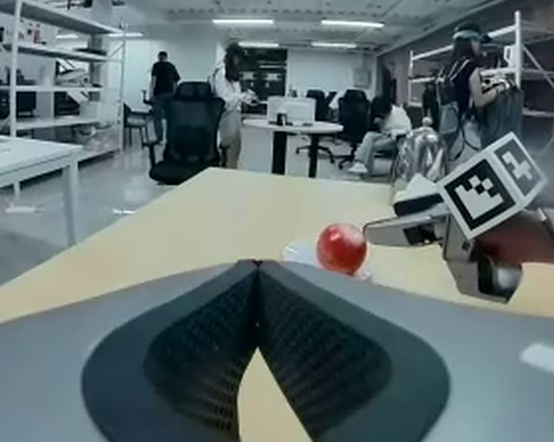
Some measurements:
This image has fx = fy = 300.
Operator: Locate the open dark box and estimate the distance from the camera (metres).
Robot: The camera can't see the open dark box from here.
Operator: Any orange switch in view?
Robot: no
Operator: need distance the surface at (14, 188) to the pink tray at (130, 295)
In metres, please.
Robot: I can't spot any pink tray.
